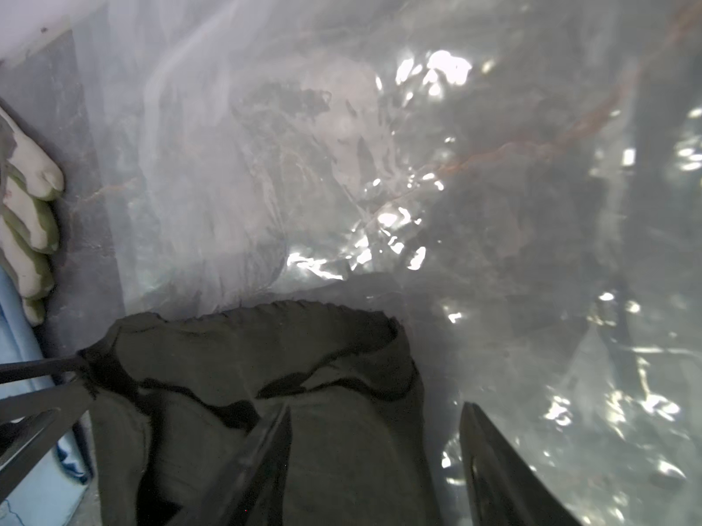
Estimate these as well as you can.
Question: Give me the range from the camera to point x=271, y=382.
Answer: 15.5 centimeters

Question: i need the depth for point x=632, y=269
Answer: 9.8 centimeters

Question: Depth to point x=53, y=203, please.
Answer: 25.8 centimeters

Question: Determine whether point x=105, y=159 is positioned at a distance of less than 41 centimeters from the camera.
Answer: Yes

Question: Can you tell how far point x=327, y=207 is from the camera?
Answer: 14.8 centimeters

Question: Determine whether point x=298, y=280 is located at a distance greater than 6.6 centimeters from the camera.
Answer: Yes

